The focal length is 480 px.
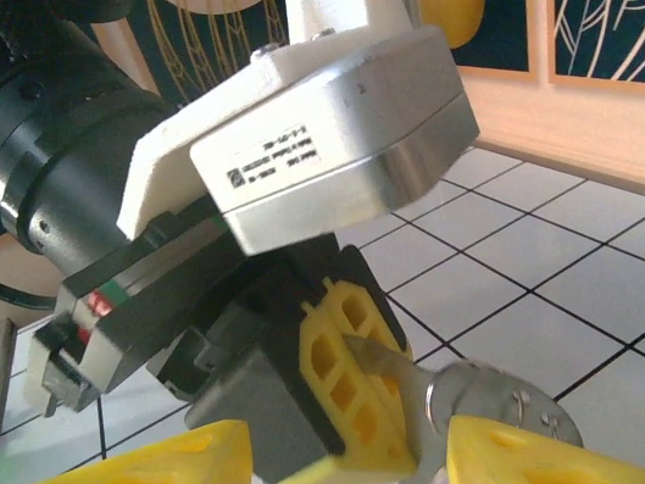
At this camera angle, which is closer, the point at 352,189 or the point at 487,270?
the point at 352,189

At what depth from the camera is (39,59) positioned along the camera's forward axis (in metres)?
0.137

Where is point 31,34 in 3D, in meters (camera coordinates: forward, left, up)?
(0.130, 0.076, 0.054)

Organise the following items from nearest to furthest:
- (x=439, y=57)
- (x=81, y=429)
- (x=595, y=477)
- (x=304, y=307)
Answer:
(x=595, y=477) < (x=439, y=57) < (x=304, y=307) < (x=81, y=429)

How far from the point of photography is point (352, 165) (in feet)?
0.235

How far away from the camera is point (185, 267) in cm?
11.0

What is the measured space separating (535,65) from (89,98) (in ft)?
1.989

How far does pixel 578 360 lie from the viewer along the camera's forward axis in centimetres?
36.2

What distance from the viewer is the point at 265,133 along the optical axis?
0.252 feet

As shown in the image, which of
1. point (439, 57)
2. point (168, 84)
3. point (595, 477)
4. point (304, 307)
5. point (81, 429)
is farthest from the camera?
point (168, 84)

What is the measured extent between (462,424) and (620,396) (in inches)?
12.44

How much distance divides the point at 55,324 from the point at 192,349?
0.040m

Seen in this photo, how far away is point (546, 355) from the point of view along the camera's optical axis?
375mm

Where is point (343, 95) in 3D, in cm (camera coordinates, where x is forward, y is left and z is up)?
(6.9, -0.3, 2.0)

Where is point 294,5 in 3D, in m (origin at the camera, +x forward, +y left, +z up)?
(0.105, 0.006, 0.050)

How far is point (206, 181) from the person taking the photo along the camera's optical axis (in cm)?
8.8

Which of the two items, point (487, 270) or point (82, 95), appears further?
point (487, 270)

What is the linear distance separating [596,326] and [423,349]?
0.471ft

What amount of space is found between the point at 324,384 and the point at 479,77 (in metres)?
0.689

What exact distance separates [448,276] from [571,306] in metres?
0.124

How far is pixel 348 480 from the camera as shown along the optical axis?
126 millimetres

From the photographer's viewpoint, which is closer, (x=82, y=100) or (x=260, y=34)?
(x=82, y=100)

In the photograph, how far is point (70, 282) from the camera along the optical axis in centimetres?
10.2
